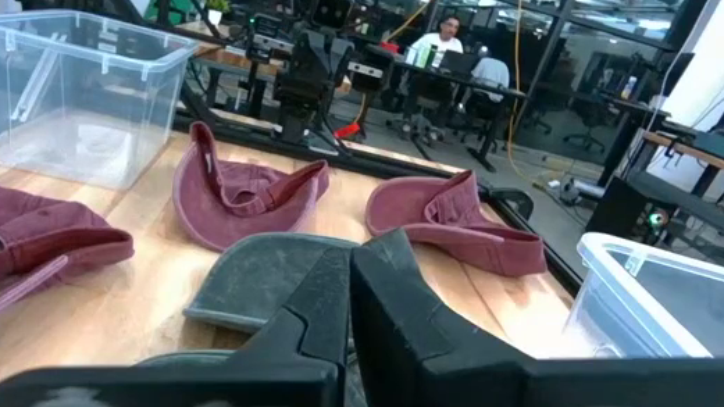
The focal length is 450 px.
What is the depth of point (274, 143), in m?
0.756
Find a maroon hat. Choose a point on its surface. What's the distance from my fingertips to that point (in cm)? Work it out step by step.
Where the fingertips would meet: at (357, 274), depth ≈ 10.9 cm
Maroon hat: at (239, 199), depth ≈ 52.6 cm
Ahead = object depth − fingertip depth = 52.6 − 10.9 = 41.7 cm
Right of the fingertips ≈ -9.6 cm
Down from the fingertips ≈ -1.6 cm
Distance = √(ahead² + right² + down²) = √(41.7² + (-9.6)² + (-1.6)²) = 42.8 cm
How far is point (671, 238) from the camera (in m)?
3.307
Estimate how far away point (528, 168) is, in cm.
487.2
